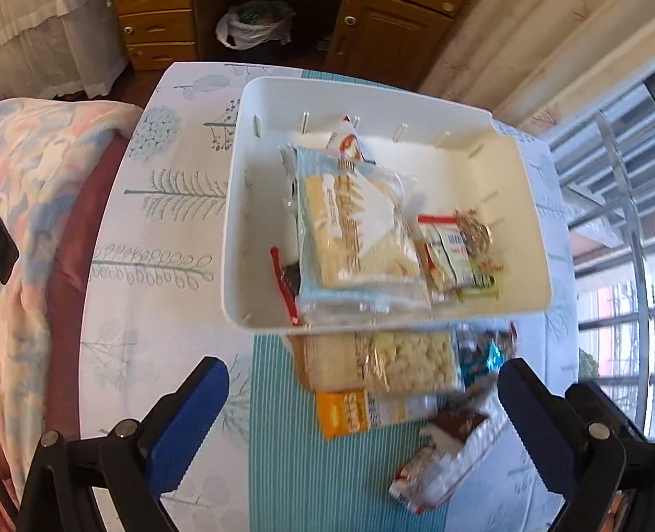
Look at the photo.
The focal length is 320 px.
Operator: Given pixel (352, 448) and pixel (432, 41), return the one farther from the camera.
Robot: pixel (432, 41)
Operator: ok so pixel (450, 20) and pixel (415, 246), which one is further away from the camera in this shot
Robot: pixel (450, 20)
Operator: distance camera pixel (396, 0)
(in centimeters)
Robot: 69.3
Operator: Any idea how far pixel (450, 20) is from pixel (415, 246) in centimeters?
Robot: 87.7
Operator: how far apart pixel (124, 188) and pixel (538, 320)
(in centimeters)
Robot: 55.8
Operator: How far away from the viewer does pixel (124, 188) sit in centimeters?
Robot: 32.1
